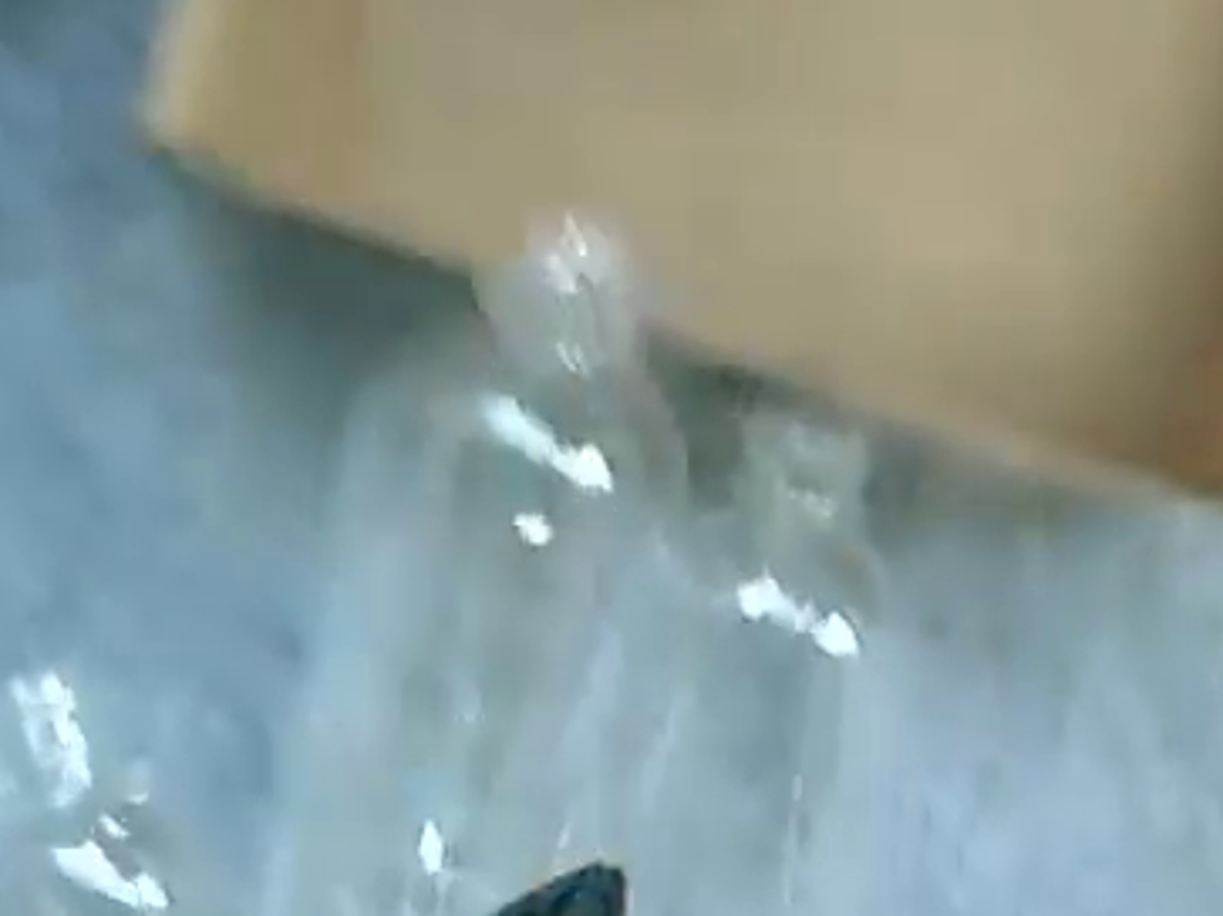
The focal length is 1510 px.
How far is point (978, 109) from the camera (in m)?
0.226
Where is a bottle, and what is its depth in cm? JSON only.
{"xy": [453, 752], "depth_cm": 23.3}
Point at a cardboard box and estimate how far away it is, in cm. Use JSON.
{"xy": [1036, 143], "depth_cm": 22.7}
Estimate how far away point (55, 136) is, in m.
0.220
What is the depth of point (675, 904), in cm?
23.8
